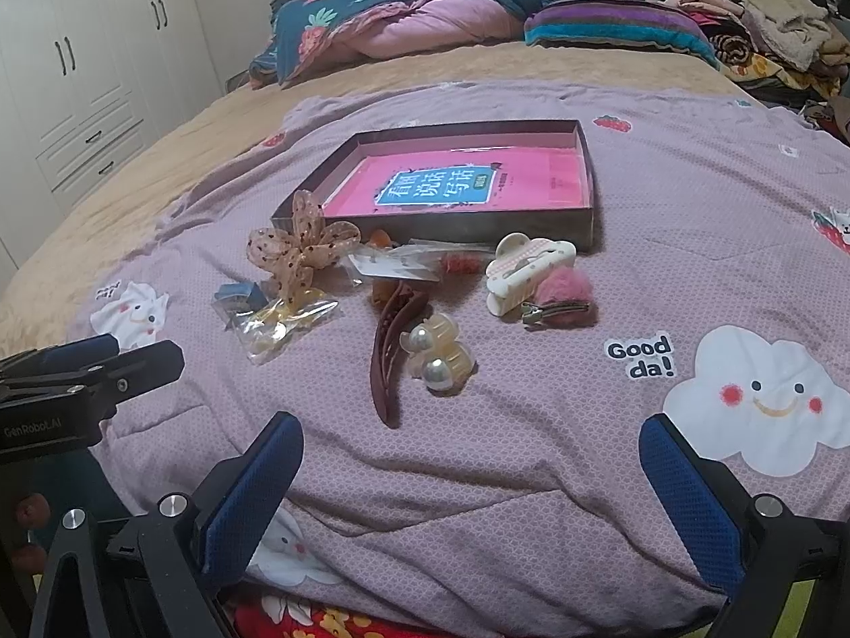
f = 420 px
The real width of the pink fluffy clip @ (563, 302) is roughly 4 cm.
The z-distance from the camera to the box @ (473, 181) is 44 cm.
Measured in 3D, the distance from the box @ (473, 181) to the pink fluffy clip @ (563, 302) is 22 cm.
